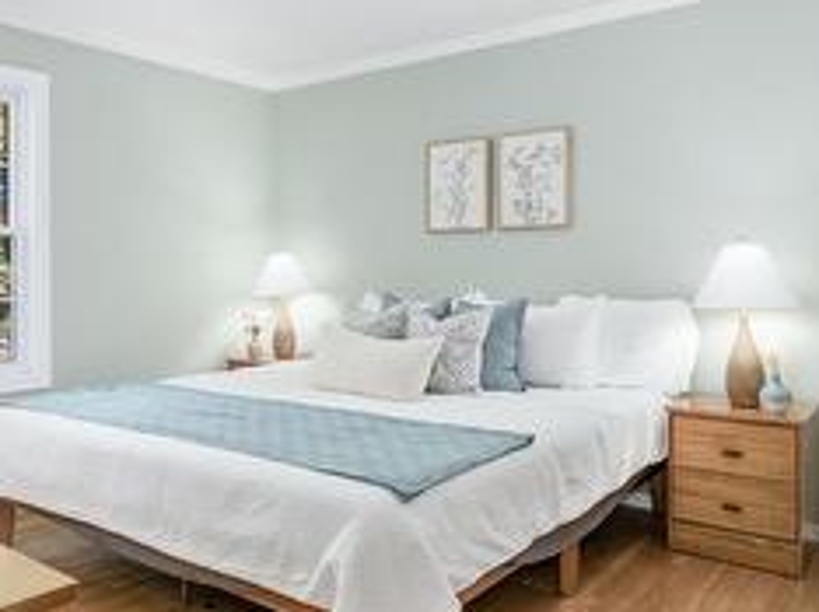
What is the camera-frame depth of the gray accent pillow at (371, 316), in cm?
356.7
